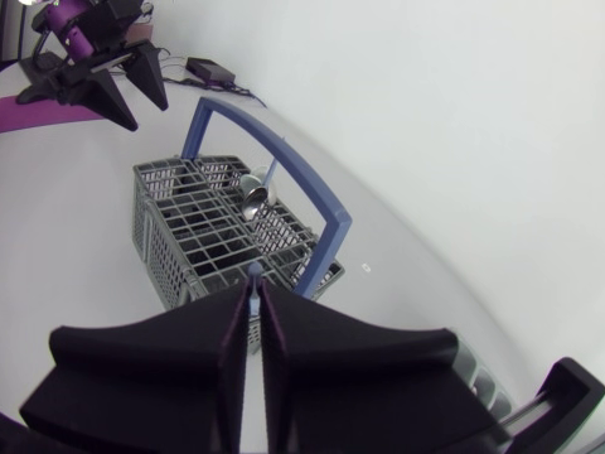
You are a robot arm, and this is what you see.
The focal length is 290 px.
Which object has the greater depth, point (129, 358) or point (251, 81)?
Farther: point (251, 81)
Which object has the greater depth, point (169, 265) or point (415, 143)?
Farther: point (415, 143)
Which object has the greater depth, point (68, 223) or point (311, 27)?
Farther: point (311, 27)
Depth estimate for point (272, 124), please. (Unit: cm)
Roughly 86.9 centimeters from the viewpoint.
